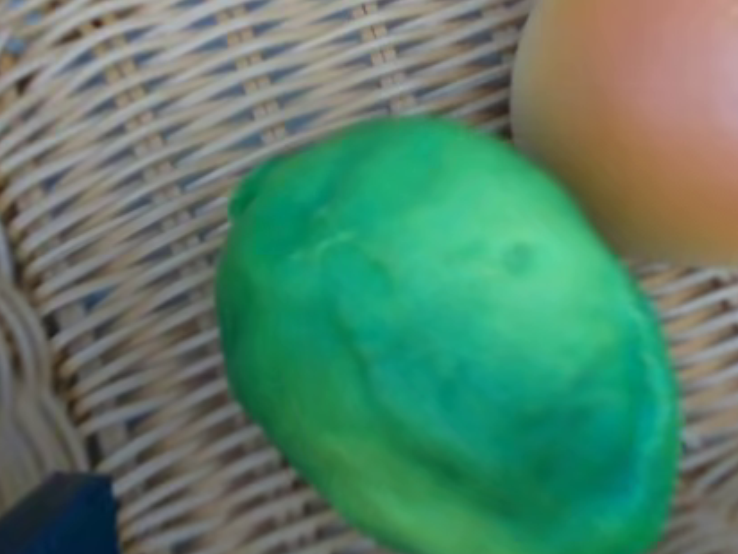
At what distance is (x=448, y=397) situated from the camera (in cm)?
14.3

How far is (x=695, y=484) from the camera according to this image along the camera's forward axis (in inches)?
8.16

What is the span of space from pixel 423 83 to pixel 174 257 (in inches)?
2.37

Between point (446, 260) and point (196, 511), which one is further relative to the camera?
point (196, 511)

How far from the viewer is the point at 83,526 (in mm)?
109

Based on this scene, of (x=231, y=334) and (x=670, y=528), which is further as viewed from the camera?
(x=670, y=528)

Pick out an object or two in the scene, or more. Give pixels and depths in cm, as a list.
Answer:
- basket floor (97, 63): 21.0 cm
- peach (708, 74): 16.9 cm
- green fruit (446, 352): 14.4 cm

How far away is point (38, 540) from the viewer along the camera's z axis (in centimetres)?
10.2

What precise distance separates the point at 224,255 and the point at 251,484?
0.061 metres

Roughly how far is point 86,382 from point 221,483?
0.031 meters

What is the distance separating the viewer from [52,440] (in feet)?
0.646

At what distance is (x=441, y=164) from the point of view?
0.150 m

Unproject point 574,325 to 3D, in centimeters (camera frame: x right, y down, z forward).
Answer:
(2.8, 0.7, 14.8)

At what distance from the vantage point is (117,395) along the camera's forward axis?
20.5 cm

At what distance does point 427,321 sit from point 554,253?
0.021 m

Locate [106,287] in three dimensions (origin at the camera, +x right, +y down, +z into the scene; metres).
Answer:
(-0.049, 0.002, 0.207)

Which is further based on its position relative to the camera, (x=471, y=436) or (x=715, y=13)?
(x=715, y=13)

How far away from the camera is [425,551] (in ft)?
0.503
